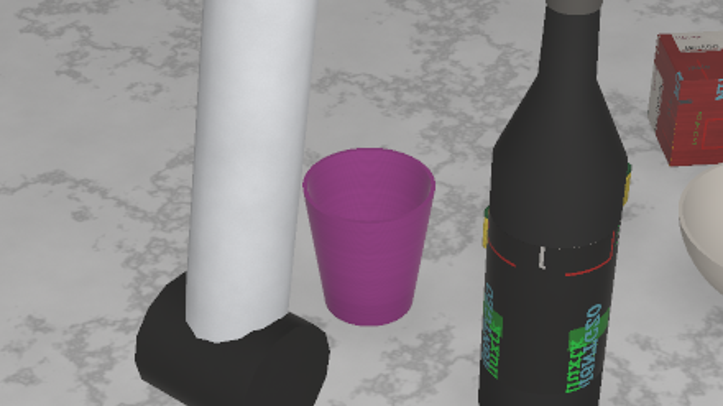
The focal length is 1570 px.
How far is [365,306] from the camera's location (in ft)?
3.418

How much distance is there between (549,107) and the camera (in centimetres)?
84.9

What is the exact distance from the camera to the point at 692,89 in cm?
117.0

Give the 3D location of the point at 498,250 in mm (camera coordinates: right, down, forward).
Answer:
(79, 27, 902)

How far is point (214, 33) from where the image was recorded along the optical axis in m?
0.762

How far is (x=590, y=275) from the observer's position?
0.894 metres

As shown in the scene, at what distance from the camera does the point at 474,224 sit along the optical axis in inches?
45.28

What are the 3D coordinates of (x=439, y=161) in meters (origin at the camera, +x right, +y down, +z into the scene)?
(0.060, -0.032, 1.217)

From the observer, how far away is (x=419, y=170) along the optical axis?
41.09 inches

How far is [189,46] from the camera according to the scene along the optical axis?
1.363m

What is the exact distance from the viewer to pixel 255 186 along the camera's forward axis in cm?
79.2
